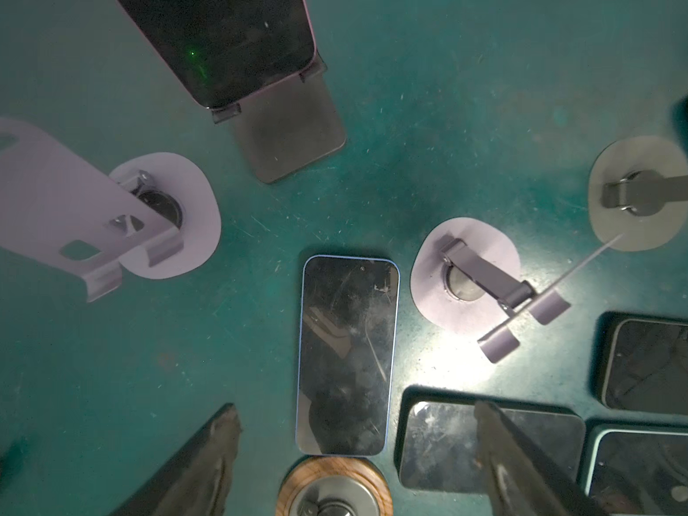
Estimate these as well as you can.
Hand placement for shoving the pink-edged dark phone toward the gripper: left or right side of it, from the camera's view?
left
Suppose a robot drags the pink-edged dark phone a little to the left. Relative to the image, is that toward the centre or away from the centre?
away from the centre
